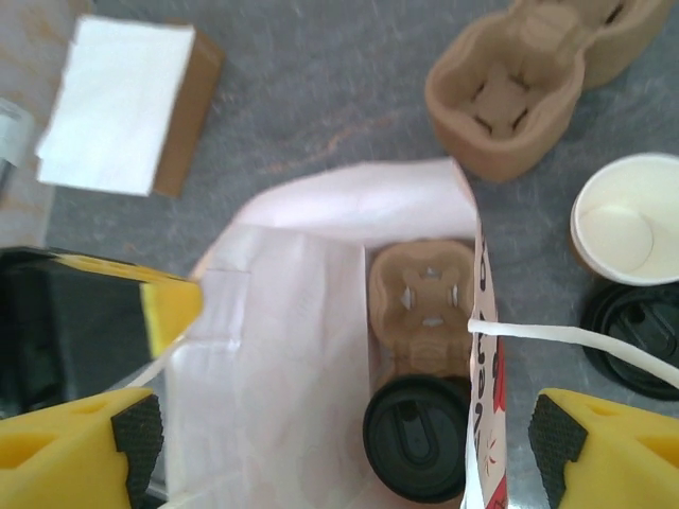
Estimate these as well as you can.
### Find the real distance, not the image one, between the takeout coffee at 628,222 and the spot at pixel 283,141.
Roughly 36.8 centimeters.

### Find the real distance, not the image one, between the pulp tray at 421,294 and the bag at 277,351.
Roughly 18.7 centimeters.

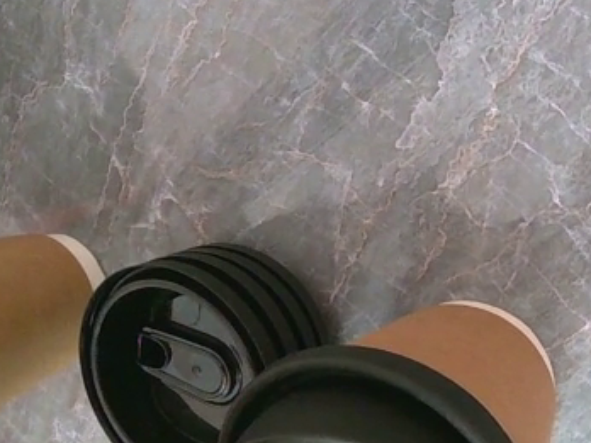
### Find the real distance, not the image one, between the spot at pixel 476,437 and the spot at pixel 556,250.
Roughly 9.6 centimeters.

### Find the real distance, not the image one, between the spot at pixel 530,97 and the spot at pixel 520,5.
Roughly 2.8 centimeters.

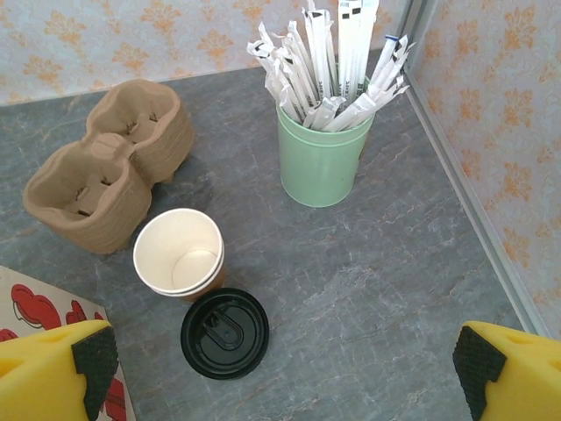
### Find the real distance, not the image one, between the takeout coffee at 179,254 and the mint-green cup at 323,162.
Roughly 20.5 centimeters.

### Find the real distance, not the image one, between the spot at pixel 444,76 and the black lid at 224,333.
Roughly 52.1 centimeters.

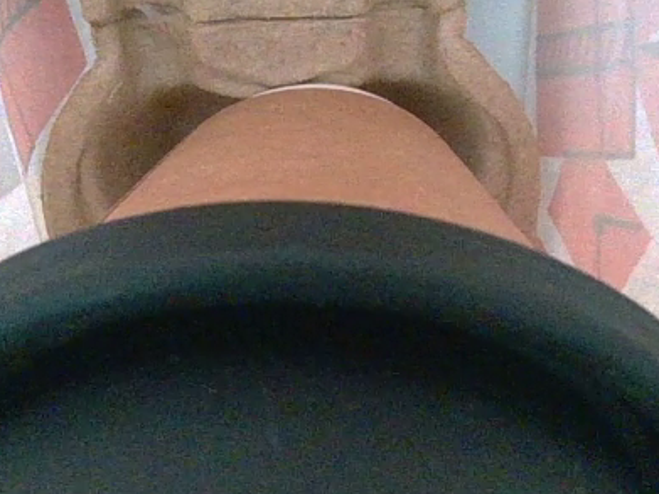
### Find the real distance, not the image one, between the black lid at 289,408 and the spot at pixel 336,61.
Roughly 11.7 centimeters.

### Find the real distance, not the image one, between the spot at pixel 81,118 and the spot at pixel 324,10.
Roughly 6.2 centimeters.

